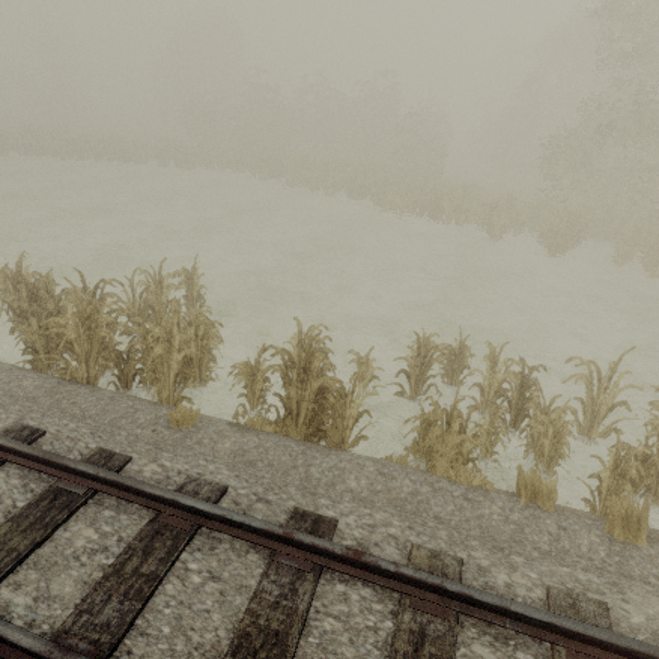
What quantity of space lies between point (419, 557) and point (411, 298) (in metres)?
10.0

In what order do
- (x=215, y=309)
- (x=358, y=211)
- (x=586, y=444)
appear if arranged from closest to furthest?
(x=586, y=444)
(x=215, y=309)
(x=358, y=211)

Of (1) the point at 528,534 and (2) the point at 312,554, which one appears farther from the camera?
(1) the point at 528,534

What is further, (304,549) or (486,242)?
(486,242)

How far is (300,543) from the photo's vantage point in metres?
4.50

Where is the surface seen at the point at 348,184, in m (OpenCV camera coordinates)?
(1.04, -8.29, 26.76)

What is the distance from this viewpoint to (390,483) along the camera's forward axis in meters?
5.78

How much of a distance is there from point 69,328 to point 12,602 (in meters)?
4.53

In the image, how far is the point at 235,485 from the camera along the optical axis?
535 centimetres

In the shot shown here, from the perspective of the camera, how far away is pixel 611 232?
2121 cm

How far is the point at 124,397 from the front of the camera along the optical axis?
7180 mm

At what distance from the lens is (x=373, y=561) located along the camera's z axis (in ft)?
14.3

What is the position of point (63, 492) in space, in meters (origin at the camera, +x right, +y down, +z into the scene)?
(-2.71, 1.65, 4.99)

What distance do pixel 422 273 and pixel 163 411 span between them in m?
11.3

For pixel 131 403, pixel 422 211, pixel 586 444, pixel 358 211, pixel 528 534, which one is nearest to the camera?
pixel 528 534

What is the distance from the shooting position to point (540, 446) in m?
7.08

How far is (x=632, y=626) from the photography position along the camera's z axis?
428 cm

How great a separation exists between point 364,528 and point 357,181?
23110mm

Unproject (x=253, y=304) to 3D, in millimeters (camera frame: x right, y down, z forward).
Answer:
(-2065, -712, 12947)

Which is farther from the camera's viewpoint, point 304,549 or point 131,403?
point 131,403

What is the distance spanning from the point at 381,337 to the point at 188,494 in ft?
23.7
